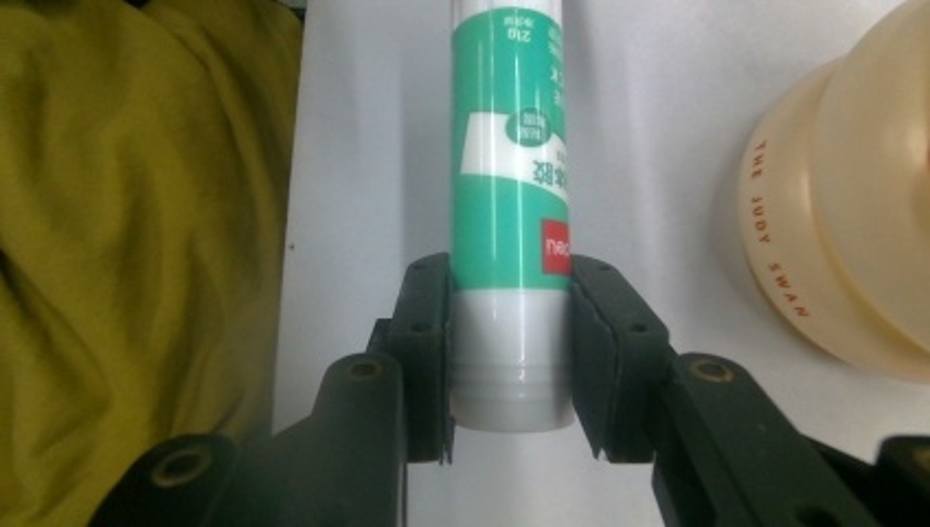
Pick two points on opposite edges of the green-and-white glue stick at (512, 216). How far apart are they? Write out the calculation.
Actual size ≈ 1.9 cm
Opposite edges: (455, 216), (566, 216)
Size in the image = 566 - 455 = 111 px
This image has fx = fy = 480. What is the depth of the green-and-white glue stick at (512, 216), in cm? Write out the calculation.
Distance from the camera = focal length × actual size / size in the image = 480 × 1.9 / 111 = 8.2 cm
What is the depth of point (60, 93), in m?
0.224
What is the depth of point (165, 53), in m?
0.250
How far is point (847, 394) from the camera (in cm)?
15.2
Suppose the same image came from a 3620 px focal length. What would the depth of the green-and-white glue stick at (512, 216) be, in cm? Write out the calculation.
Distance from the camera = focal length × actual size / size in the image = 3620 × 1.9 / 111 = 62.0 cm
